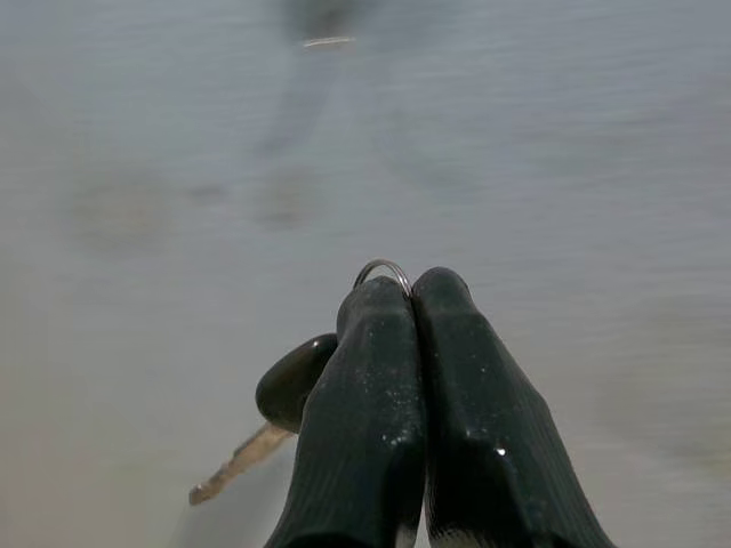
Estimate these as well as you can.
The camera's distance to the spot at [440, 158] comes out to 6 inches.
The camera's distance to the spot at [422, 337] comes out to 3 inches.
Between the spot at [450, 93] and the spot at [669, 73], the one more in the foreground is the spot at [669, 73].
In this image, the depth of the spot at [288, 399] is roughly 4 inches.
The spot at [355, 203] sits 7 inches from the camera.
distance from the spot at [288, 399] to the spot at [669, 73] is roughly 5 inches
